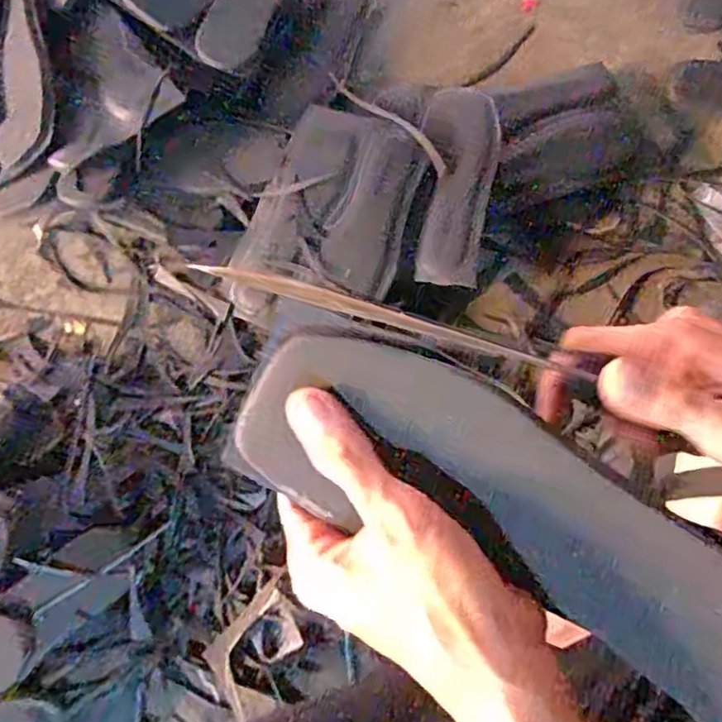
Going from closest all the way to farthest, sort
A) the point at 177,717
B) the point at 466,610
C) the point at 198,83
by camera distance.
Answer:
the point at 466,610, the point at 177,717, the point at 198,83

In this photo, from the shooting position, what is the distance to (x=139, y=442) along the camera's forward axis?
666mm

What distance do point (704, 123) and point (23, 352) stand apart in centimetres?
84.1

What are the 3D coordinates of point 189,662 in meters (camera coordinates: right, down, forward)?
(-0.152, 0.269, 0.635)

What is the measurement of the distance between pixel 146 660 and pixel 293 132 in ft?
1.790

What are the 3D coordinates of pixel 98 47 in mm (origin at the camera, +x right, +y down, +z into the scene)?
(-287, -349, 695)

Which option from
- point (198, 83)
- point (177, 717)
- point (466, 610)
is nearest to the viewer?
point (466, 610)

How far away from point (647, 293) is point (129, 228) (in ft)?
1.932

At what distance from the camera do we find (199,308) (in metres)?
0.719

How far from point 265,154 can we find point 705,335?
546 mm

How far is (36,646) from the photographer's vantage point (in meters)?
0.613

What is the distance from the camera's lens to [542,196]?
0.712 m

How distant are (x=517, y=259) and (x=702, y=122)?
312 millimetres

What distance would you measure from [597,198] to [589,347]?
48.0cm

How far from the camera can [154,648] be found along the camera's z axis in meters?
0.632

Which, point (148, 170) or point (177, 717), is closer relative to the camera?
point (177, 717)

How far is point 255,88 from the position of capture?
2.326ft

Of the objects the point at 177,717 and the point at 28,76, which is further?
the point at 28,76

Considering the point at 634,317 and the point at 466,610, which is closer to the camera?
the point at 466,610

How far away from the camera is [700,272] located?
69.0 centimetres

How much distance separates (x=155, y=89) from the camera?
0.688 metres

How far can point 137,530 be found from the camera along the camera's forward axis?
648mm

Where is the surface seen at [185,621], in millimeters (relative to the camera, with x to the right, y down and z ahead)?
(-158, 236, 640)
